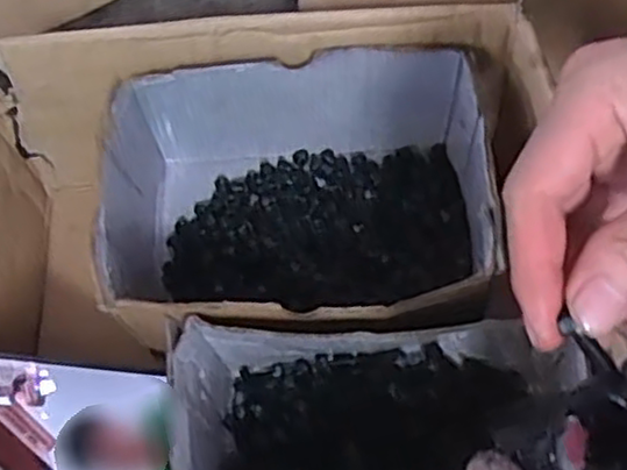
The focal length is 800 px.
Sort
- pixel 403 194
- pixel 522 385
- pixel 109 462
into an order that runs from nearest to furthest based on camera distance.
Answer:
pixel 109 462 < pixel 522 385 < pixel 403 194

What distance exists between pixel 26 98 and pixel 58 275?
0.386ft

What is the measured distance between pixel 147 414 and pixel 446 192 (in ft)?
0.721

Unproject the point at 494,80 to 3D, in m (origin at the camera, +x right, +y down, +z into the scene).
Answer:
(0.108, -0.092, 0.473)

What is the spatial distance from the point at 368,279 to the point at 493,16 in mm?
164

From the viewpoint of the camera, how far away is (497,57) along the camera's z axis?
1.500ft

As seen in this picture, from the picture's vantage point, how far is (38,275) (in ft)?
1.701

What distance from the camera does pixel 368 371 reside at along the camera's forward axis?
0.461 metres

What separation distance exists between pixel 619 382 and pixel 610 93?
8.8 cm

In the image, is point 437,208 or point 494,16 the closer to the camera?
point 494,16

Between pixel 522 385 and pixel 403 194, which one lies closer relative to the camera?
pixel 522 385

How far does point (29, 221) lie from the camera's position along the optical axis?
52.1 cm

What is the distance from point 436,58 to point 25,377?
0.282 meters

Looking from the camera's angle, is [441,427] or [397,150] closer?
[441,427]

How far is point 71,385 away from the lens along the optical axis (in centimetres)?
41.9

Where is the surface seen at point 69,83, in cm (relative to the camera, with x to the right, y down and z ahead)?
(-14.9, -9.3, 48.0)

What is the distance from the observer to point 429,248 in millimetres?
474

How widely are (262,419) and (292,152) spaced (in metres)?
0.177

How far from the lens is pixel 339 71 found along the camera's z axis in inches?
18.31

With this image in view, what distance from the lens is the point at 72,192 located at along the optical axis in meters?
0.546

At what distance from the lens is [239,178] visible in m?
0.526

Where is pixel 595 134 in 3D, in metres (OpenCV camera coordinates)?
(0.085, -0.031, 0.243)

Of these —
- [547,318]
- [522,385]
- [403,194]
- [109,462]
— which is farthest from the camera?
[403,194]
